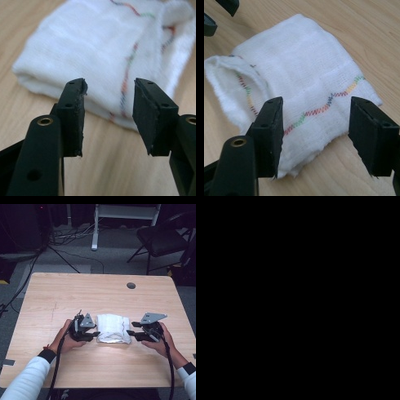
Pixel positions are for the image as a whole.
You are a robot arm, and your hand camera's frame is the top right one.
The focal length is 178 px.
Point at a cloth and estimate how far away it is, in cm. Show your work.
Position in the image: (300, 68)
Edge pixels: (239, 127), (339, 43)
Size in pixels = sqrt((339 - 239)**2 + (127 - 43)**2) = 131 px
Physical size ~ 12.6 cm
Depth = focal length * physical size / size in pixels = 178 * 12.6 / 131 = 17.1 cm
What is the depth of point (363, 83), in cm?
16.9
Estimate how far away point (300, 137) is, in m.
0.15
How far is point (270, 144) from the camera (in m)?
0.07
